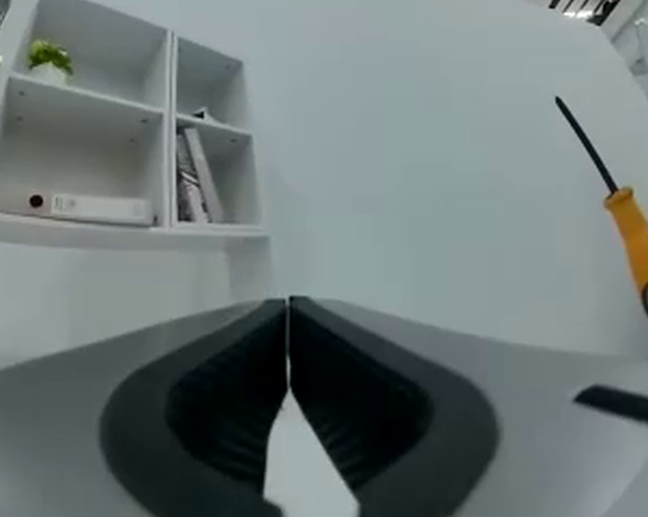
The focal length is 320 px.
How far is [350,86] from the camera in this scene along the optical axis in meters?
1.25

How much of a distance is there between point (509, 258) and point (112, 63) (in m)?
1.60

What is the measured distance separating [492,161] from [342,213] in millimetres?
659

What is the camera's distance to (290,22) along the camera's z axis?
1297mm

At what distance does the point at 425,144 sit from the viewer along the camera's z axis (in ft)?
4.02

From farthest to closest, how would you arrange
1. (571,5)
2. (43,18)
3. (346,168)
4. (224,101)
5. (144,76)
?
(571,5) > (346,168) > (224,101) > (144,76) > (43,18)

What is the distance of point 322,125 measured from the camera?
1.23 meters

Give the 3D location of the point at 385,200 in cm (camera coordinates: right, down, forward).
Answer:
(23.0, -20.8, 119.7)

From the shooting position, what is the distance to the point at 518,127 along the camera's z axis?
1.25 m

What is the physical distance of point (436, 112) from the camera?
1.25m

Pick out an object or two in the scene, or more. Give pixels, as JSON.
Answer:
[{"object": "screwdriver", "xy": [636, 241]}]

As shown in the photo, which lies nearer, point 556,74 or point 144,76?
point 144,76

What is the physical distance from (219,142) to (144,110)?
0.917 feet

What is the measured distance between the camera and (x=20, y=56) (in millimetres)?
463

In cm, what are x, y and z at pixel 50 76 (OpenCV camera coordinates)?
(-65.5, -38.4, 52.0)

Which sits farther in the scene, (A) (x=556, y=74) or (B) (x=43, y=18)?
(A) (x=556, y=74)

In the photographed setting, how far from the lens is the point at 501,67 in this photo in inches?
50.37

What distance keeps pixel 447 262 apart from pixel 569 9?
229.46 inches
